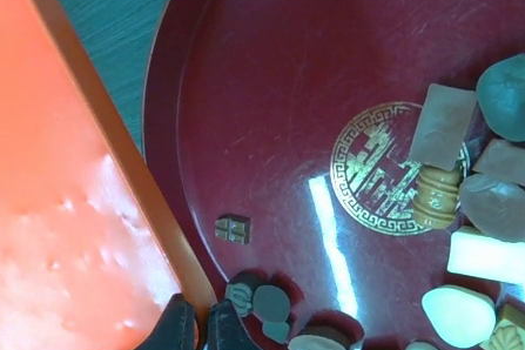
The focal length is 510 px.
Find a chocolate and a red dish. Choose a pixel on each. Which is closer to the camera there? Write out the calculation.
Chocolate: pixel (497, 203), depth ≈ 22.5 cm
Red dish: pixel (308, 41), depth ≈ 26.4 cm
Comparison: 22.5 < 26.4
Closer: chocolate
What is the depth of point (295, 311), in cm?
33.1
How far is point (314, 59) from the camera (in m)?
0.265
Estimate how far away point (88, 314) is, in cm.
16.2
